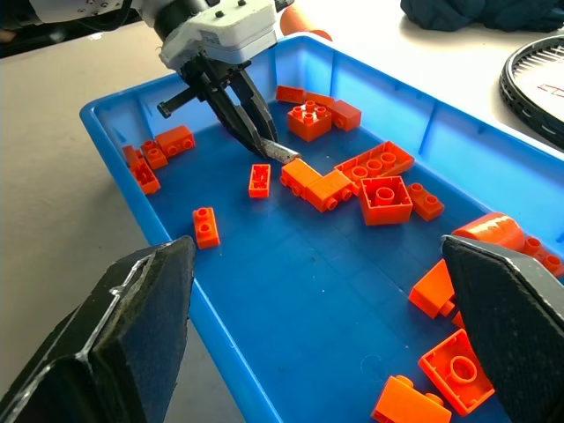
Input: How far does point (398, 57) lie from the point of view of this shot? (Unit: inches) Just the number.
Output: 16.9
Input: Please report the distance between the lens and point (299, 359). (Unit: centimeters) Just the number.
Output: 19.2
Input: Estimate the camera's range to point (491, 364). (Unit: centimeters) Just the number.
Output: 7.7
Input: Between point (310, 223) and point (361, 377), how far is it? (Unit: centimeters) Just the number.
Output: 11.0
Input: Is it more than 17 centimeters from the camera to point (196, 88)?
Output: yes
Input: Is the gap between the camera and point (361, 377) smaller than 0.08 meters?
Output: no
